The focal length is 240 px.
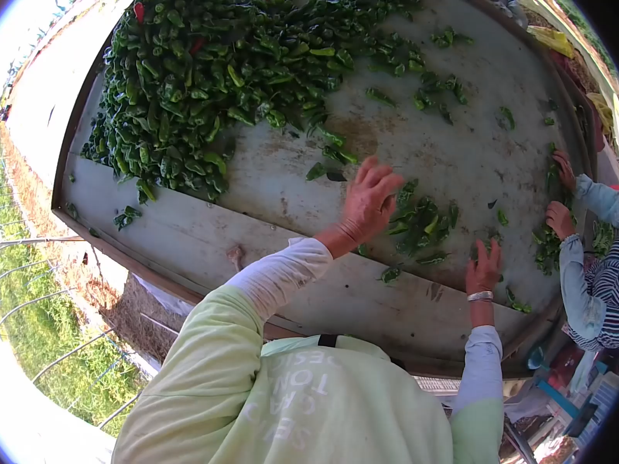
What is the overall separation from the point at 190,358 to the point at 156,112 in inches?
18.20

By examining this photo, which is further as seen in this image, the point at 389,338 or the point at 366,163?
the point at 389,338

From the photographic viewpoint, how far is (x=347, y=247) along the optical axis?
36.3 cm

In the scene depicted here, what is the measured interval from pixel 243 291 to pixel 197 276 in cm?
27.5

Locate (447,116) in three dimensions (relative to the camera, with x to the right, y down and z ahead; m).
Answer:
(0.314, -0.256, 0.420)

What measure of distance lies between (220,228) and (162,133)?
24.5cm

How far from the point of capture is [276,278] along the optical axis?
0.318m

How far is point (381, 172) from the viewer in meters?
0.369

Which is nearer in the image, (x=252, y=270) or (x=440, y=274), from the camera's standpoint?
(x=252, y=270)

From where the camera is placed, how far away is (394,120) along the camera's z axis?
17.25 inches

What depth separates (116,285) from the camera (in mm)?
1820

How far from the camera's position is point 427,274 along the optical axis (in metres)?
0.476

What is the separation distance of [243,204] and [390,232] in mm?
312

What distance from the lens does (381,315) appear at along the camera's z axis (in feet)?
1.581

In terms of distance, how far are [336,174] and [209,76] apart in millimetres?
338

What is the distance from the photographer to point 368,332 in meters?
0.488

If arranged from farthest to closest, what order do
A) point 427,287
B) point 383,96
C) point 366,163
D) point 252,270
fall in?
point 427,287 → point 383,96 → point 366,163 → point 252,270

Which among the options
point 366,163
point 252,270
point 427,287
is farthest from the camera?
point 427,287

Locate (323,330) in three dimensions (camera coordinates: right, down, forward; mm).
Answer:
(34, 219, 498)

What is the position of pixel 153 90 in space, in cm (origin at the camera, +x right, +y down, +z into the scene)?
(-31.6, -29.6, 34.4)

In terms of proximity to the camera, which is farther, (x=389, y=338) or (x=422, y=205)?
(x=389, y=338)

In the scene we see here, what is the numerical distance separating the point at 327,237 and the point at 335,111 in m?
0.273

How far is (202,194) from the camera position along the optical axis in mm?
468
